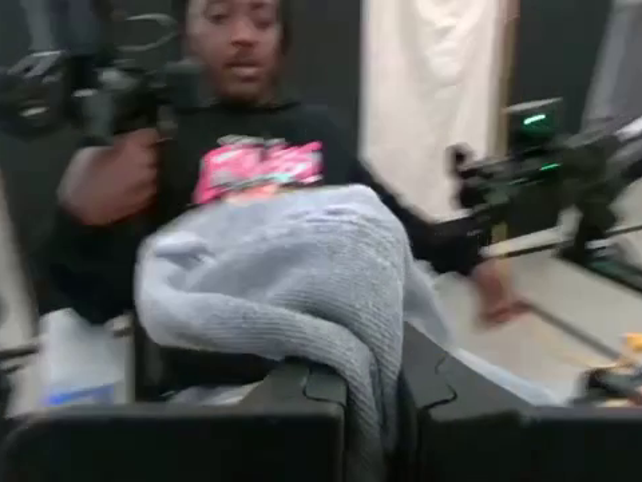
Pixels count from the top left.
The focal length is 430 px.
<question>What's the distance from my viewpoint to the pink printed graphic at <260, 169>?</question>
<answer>0.670 m</answer>
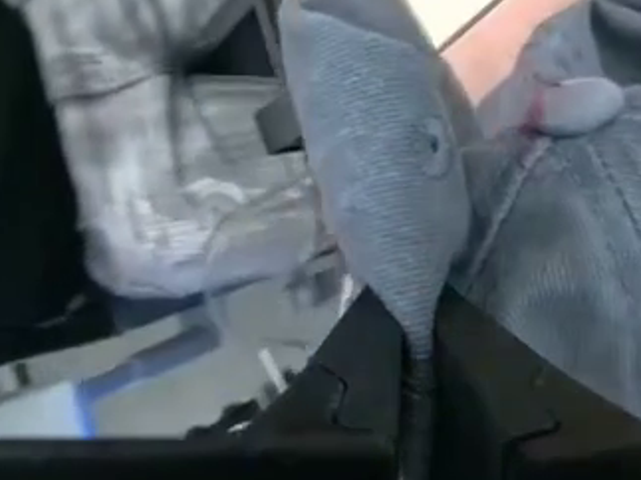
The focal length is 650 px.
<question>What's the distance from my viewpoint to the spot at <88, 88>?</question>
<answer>0.756 m</answer>
